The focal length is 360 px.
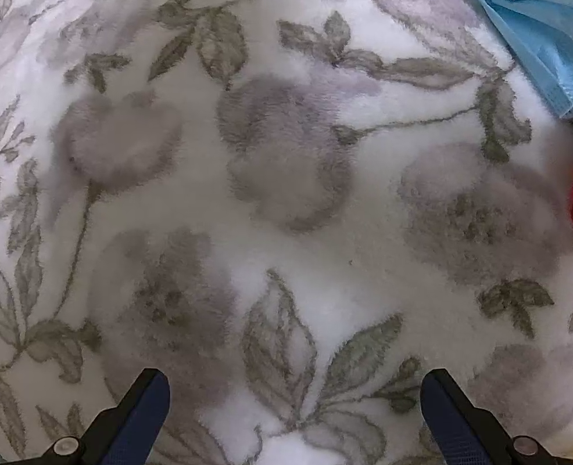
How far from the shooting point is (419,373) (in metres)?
0.114

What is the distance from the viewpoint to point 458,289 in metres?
0.117

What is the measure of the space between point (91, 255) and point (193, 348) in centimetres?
5.6

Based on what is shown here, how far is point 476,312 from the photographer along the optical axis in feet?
0.379

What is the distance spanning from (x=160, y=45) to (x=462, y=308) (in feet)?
0.547

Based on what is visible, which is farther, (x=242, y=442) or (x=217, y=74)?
(x=217, y=74)

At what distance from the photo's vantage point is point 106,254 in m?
0.127

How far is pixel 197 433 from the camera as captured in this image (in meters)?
0.116

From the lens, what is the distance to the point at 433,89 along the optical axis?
0.422ft

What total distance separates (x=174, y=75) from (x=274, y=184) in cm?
6.7

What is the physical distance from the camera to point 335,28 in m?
0.135

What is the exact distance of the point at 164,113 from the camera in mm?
134

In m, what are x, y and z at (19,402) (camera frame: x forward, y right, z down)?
(0.121, -0.131, 0.077)

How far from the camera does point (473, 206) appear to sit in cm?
12.1

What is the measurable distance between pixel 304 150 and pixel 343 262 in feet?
0.140

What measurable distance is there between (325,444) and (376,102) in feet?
0.427

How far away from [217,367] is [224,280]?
0.031m

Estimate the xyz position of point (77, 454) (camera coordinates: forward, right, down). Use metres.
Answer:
(0.059, -0.049, 0.049)

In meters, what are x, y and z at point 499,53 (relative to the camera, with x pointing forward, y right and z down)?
(0.130, 0.097, -0.087)
